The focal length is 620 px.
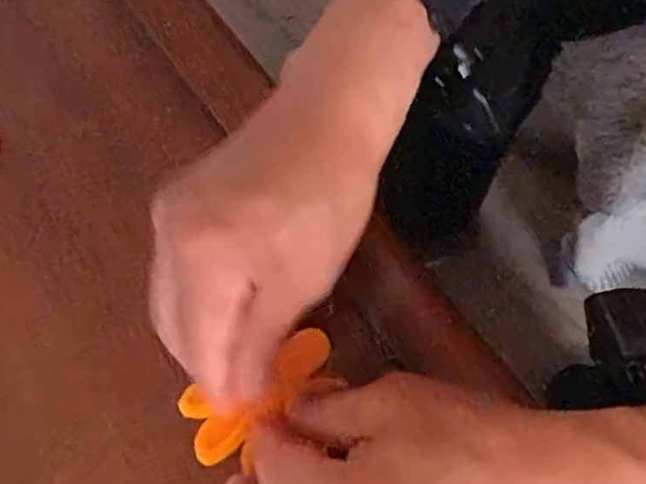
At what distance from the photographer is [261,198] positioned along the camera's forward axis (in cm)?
23.7

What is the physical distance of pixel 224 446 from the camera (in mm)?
317

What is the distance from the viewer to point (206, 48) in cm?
47.6

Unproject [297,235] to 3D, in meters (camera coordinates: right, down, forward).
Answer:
(-0.010, -0.004, 0.252)

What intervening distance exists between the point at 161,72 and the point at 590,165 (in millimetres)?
387

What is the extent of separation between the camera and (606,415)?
0.242 m

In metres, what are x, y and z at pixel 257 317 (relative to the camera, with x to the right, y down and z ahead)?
(-0.026, 0.029, 0.264)

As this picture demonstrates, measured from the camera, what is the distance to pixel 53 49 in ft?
1.459

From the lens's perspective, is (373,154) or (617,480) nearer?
(617,480)

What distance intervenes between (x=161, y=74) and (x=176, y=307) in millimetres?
278

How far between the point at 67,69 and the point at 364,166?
296mm

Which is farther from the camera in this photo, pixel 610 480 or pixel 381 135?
pixel 381 135

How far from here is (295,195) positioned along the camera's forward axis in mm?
242

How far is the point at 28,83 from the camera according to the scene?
0.450m

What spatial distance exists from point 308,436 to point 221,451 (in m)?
0.064

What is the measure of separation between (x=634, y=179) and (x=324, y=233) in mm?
408

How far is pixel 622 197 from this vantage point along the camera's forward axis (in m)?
0.563

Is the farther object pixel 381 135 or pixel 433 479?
pixel 381 135

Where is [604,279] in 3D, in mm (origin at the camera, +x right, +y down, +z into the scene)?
(352, 46, 769)

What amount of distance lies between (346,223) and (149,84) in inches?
10.89

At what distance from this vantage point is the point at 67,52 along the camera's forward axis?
1.473 feet
